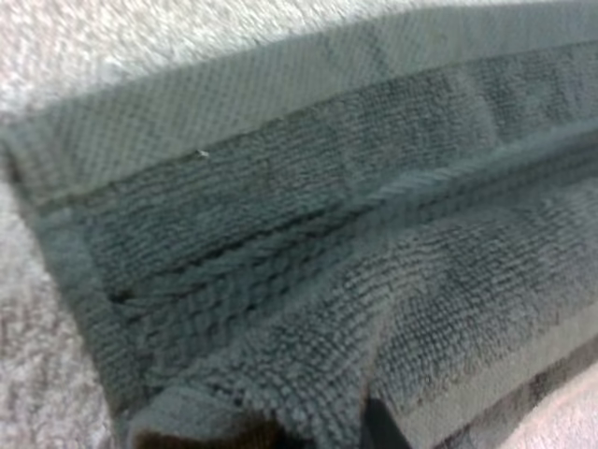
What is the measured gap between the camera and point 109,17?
0.403 ft

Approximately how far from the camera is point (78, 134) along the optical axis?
0.117 metres

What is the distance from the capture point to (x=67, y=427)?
119 mm

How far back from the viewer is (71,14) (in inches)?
4.66

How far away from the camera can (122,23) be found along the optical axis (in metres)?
0.125
